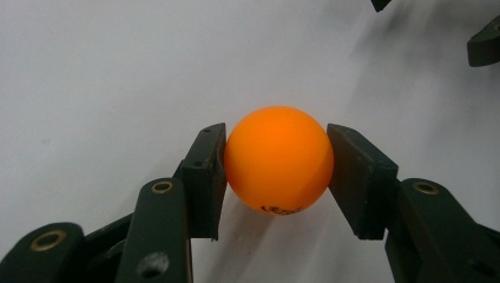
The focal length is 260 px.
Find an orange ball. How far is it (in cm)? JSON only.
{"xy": [278, 155], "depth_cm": 7.9}
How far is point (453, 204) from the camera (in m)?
0.063
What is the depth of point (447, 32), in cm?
19.8
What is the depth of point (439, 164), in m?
0.143
